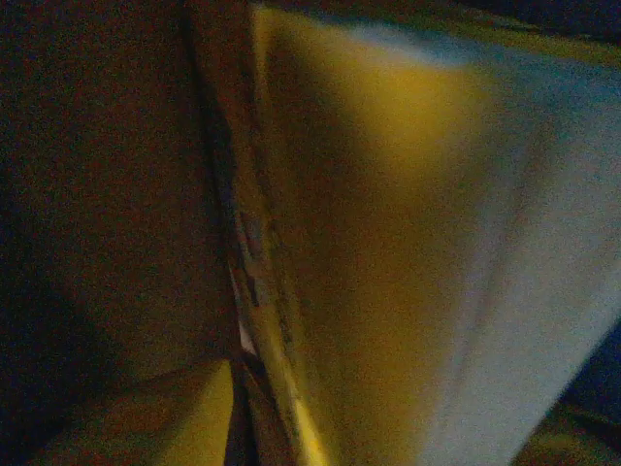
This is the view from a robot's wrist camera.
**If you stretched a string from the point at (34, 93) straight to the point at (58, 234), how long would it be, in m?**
0.059 m.

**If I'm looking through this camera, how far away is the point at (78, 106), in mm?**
158 mm.

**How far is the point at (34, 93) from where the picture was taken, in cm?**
15.3 cm.

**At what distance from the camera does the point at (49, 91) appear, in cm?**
15.5 cm.

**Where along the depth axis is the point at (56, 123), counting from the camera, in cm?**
15.8 cm.

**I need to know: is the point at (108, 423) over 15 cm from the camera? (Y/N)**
N.

